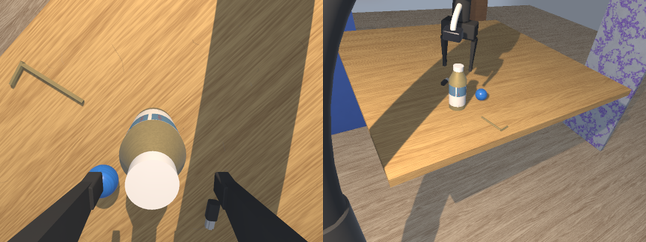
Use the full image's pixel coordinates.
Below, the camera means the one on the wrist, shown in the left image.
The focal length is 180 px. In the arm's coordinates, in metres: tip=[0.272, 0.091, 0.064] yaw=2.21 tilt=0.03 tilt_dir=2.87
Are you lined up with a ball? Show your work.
Ball: at (107, 179)
Spot straight below the gripper: (158, 178)
Error right in the image ~ -0.056 m
Error up in the image ~ -0.050 m
Image right, in the arm's axes = (cos(yaw), sin(yaw)) = (cos(2.21), sin(2.21)) = (-0.597, 0.803)
Image up, in the arm's axes = (-sin(yaw), cos(yaw)) = (-0.803, -0.597)
Move = error right * image right + error up * image up = -0.056 * (-0.597, 0.803) + (-0.050) * (-0.803, -0.597) = (0.074, -0.015) m
Target = tip + move = (0.272, 0.091) + (0.074, -0.015) = (0.346, 0.076) m
Distance to move = sqrt(0.074**2 + (-0.015)**2) = 0.076 m
Lined up (within 0.02 m)? 0.076 >= 0.02, so no
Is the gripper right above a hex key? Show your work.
Hex key: at (43, 77)
Spot straight below the gripper: (158, 178)
Error right in the image ~ -0.133 m
Error up in the image ~ 0.066 m
Image right, in the arm's axes = (cos(yaw), sin(yaw)) = (cos(2.21), sin(2.21)) = (-0.597, 0.803)
Image up, in the arm's axes = (-sin(yaw), cos(yaw)) = (-0.803, -0.597)
Move = error right * image right + error up * image up = -0.133 * (-0.597, 0.803) + 0.066 * (-0.803, -0.597) = (0.026, -0.146) m
Target = tip + move = (0.272, 0.091) + (0.026, -0.146) = (0.298, -0.055) m
Distance to move = sqrt(0.026**2 + (-0.146)**2) = 0.148 m
Lined up (within 0.02 m)? 0.148 >= 0.02, so no
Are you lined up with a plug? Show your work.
Plug: at (211, 213)
Spot straight below the gripper: (158, 178)
Error right in the image ~ 0.076 m
Error up in the image ~ -0.114 m
Image right, in the arm's axes = (cos(yaw), sin(yaw)) = (cos(2.21), sin(2.21)) = (-0.597, 0.803)
Image up, in the arm's axes = (-sin(yaw), cos(yaw)) = (-0.803, -0.597)
Move = error right * image right + error up * image up = 0.076 * (-0.597, 0.803) + (-0.114) * (-0.803, -0.597) = (0.046, 0.129) m
Target = tip + move = (0.272, 0.091) + (0.046, 0.129) = (0.318, 0.220) m
Distance to move = sqrt(0.046**2 + 0.129**2) = 0.137 m
Lined up (within 0.02 m)? 0.137 >= 0.02, so no
